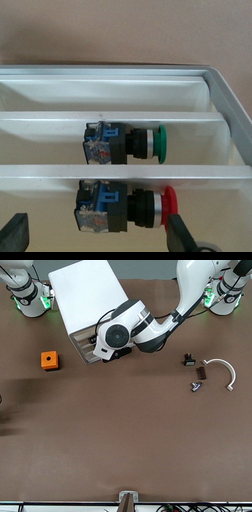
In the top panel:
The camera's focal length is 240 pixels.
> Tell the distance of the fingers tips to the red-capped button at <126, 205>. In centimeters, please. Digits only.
2.7
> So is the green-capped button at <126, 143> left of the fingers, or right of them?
right
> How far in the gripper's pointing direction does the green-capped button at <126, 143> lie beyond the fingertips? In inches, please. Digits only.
2.4
